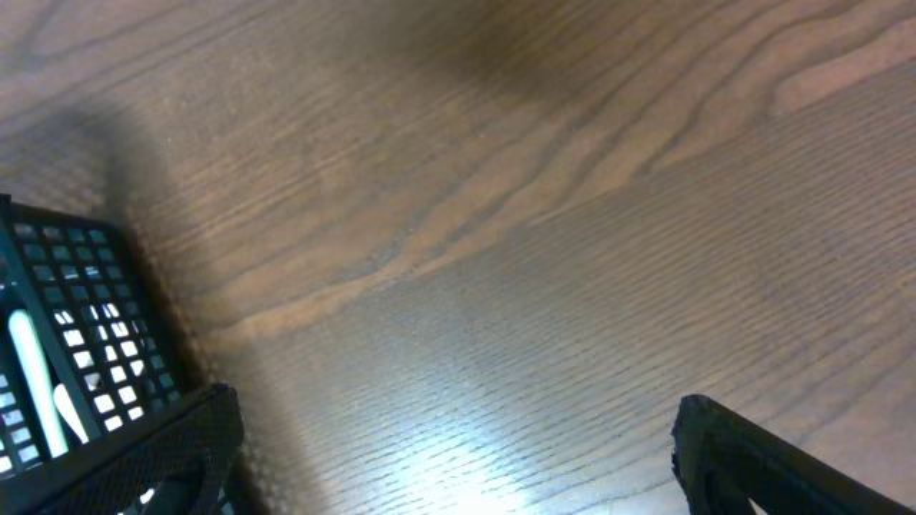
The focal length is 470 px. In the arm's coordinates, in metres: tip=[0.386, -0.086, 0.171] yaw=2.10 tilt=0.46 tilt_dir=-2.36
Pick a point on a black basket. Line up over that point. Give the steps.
Black basket: pixel (72, 281)
Where the gripper would land: (492, 320)
Error right in the image ≈ -0.219 m
Error up in the image ≈ 0.022 m
Image right, in the arm's axes = (cos(yaw), sin(yaw)) = (cos(2.10), sin(2.10)) = (-0.505, 0.863)
Image up, in the arm's axes = (-sin(yaw), cos(yaw)) = (-0.863, -0.505)
Move = error right × image right + error up × image up = -0.219 × (-0.505, 0.863) + 0.022 × (-0.863, -0.505) = (0.092, -0.200) m
Target = tip + move = (0.386, -0.086) + (0.092, -0.200) = (0.478, -0.286) m
Distance to move = √(0.092² + (-0.200)²) = 0.220 m
Lined up before moving (within 0.02 m)? 0.220 ≥ 0.02, so no
